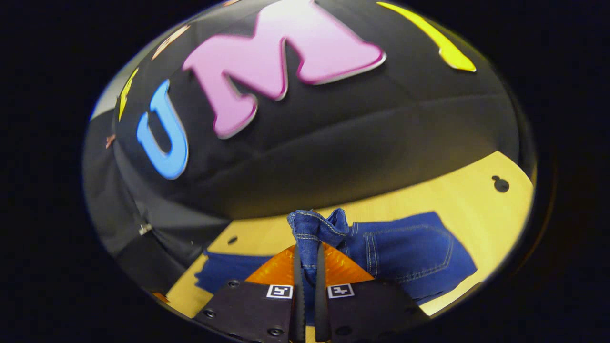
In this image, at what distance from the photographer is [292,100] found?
27.5 cm

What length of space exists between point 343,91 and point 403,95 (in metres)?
0.131

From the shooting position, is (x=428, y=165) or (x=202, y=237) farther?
(x=202, y=237)

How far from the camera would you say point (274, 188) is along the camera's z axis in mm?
438

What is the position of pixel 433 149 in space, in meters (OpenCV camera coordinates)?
(0.325, -0.073, 0.283)

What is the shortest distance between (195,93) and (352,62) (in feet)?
1.296

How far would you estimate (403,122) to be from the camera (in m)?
0.262

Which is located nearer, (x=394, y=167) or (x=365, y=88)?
(x=365, y=88)

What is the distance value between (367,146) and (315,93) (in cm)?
17.1

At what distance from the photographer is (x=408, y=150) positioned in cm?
30.0

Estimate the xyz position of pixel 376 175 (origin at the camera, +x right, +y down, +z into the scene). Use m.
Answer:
(0.181, 0.001, 0.360)

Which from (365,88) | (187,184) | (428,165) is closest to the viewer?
(365,88)

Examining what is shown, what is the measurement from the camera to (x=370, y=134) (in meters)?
0.295

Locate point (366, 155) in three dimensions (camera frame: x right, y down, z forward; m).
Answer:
(0.140, -0.051, 0.329)

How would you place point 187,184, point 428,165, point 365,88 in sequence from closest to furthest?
point 365,88 < point 428,165 < point 187,184

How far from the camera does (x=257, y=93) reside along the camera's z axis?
0.271 metres

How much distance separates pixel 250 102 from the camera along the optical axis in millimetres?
285

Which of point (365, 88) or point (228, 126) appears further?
point (228, 126)

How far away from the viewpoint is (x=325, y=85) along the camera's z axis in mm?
247

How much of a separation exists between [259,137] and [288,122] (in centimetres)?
8.3

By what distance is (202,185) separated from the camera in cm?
45.3

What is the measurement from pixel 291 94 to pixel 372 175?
28.8 centimetres

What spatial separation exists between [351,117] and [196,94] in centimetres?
40.3
